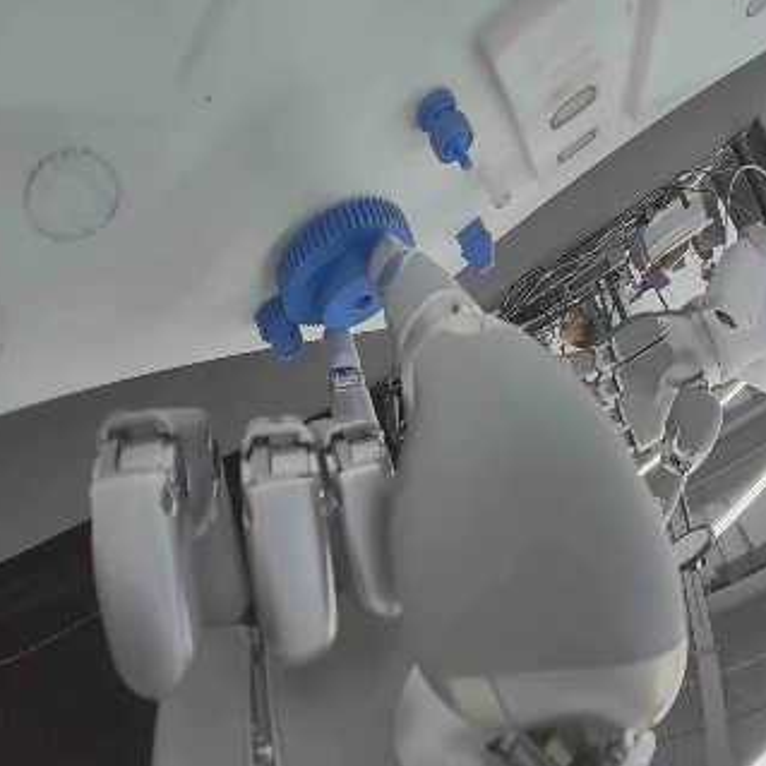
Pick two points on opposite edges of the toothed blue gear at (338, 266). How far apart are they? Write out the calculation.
True size: about 5.3 cm
Endpoints: (311, 323), (372, 198)
Apparent size = sqrt((372 - 311)^2 + (323 - 198)^2) = 139 px
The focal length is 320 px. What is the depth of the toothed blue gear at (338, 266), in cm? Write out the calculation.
Distance from the camera = focal length * true size / apparent size = 320 * 5.3 / 139 = 12.2 cm
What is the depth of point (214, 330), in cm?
12.4
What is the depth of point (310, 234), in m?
0.107
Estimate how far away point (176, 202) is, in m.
0.063
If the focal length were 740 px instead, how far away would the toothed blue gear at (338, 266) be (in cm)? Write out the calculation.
Distance from the camera = focal length * true size / apparent size = 740 * 5.3 / 139 = 28.2 cm
